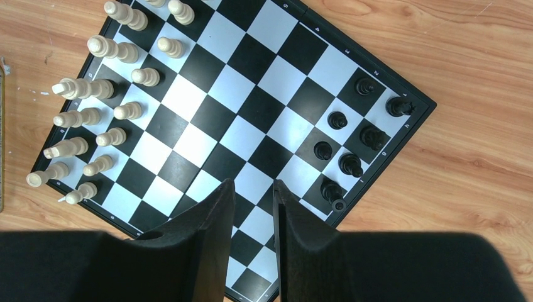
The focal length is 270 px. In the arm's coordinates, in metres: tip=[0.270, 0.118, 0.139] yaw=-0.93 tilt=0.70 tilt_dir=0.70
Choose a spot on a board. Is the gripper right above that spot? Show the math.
Board: pixel (245, 97)
Where the gripper would land: (262, 151)
Gap right in the picture ≈ -0.016 m
Gap up in the picture ≈ 0.049 m
Picture right, in the arm's axes = (cos(yaw), sin(yaw)) = (cos(-0.93), sin(-0.93)) = (0.598, -0.802)
Picture up, in the arm's axes = (-sin(yaw), cos(yaw)) = (0.802, 0.598)
Move = gap right * picture right + gap up * picture up = -0.016 * (0.598, -0.802) + 0.049 * (0.802, 0.598) = (0.030, 0.042) m
Goal = tip + move = (0.270, 0.118) + (0.030, 0.042) = (0.300, 0.160) m
Length of the move = sqrt(0.030^2 + 0.042^2) = 0.052 m
Lined up (within 0.02 m)? 0.052 >= 0.02, so no
